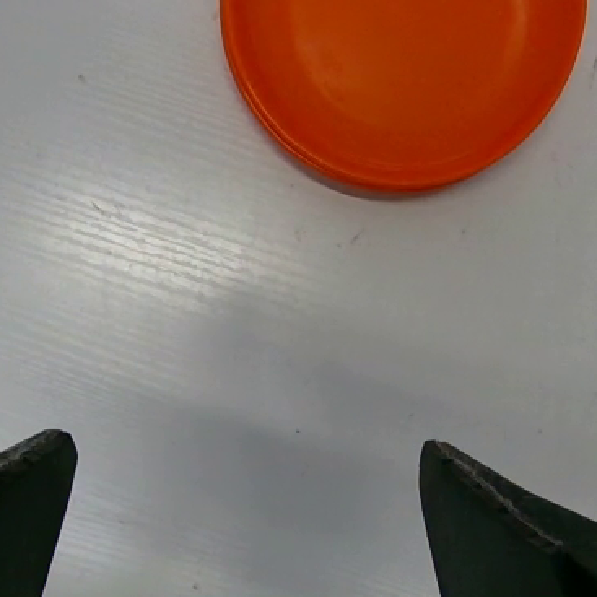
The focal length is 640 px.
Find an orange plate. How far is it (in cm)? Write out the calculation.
Location: (392, 85)
Edge pixels: (239, 87), (563, 87)
Apparent size = 563 - 239 = 324 px
Real size ~ 13.9 cm
Distance = focal length * real size / apparent size = 640 * 13.9 / 324 = 27.5 cm
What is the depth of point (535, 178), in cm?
29.3
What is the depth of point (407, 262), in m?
0.294
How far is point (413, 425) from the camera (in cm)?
30.3
